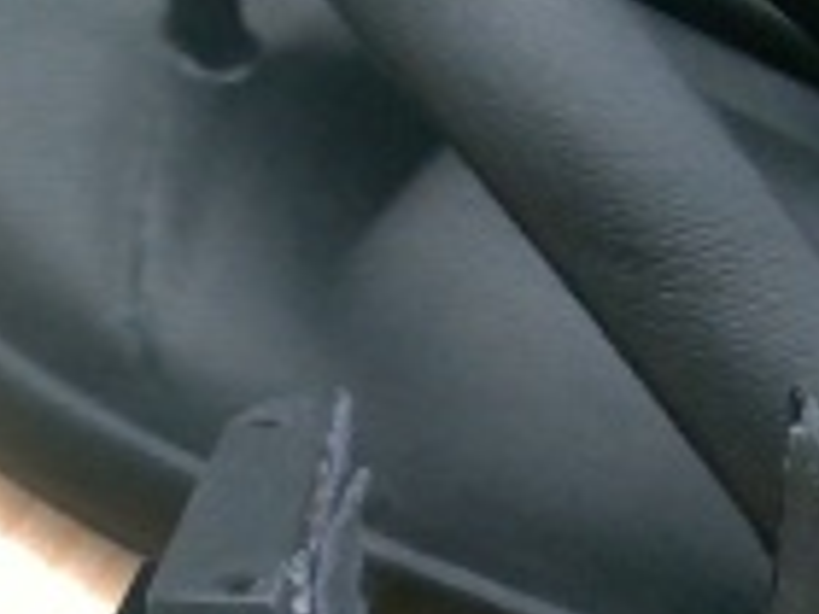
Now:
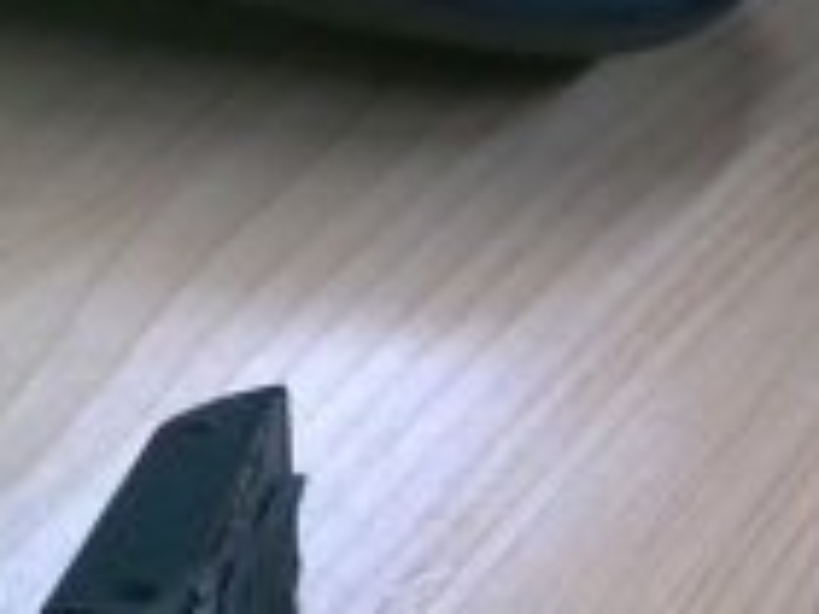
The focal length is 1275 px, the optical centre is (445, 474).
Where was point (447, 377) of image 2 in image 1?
hidden
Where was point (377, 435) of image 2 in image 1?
out of view
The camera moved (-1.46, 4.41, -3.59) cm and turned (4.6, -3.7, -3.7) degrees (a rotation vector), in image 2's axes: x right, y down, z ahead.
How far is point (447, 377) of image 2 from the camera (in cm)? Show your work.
Match in image 1: hidden, so can't triangulate
Depth by eye ≈ 19.8 cm
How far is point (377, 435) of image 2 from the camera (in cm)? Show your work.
Match in image 1: out of view, so can't triangulate
Depth by eye ≈ 18.9 cm
